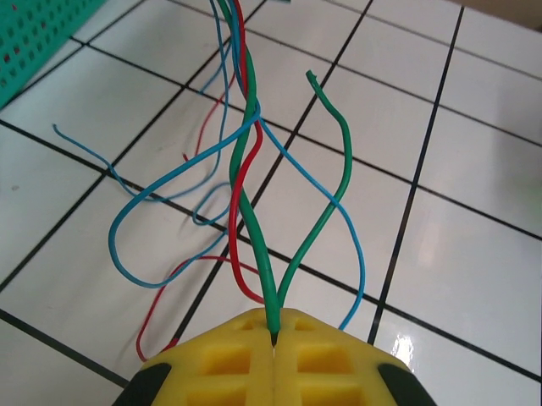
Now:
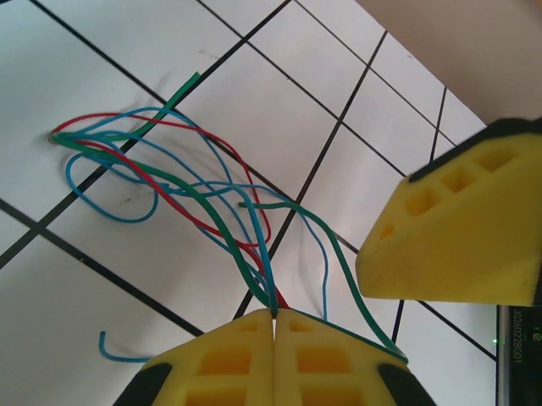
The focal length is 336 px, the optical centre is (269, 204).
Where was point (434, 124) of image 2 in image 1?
[448, 43]
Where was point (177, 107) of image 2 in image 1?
[190, 86]
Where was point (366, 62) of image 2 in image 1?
[361, 11]
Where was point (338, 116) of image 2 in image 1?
[332, 60]
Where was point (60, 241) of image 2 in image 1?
[119, 179]
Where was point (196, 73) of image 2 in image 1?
[203, 60]
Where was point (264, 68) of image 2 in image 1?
[259, 43]
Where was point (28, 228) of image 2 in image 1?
[100, 175]
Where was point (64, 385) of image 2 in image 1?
[129, 259]
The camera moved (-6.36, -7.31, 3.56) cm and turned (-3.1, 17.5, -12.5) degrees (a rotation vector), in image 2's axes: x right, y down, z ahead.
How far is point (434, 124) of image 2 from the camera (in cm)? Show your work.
Match in image 1: (448, 43)
Lens distortion: small
Corrected for the turn = (448, 43) rotated by (3.1, -17.5, 12.5) degrees = (363, 69)
Disparity in x = 363 - 434 = -71 px
Pixels from centre = 363 - 269 = 94 px
Depth = (focal length * move right - pixels from centre * move ahead) / disparity = (336 * (-6.36) - 94 * 3.56) / (-71) = (-2136.96 - 334.64) / (-71) = -2471.6 / (-71) = 34.8 cm
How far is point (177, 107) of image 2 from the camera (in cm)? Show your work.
Match in image 1: (190, 86)
Lens distortion: small
Corrected for the turn = (190, 86) rotated by (3.1, -17.5, 12.5) degrees = (102, 21)
Disparity in y = 21 - 107 = -86 px
Pixels from centre = 21 - 204 = -183 px
Depth = (focal length * move down - pixels from centre * move ahead) / disparity = (336 * (-7.31) - (-183) * 3.56) / (-86) = (-2456.16 - (-651.48)) / (-86) = -1804.68 / (-86) = 21.0 cm
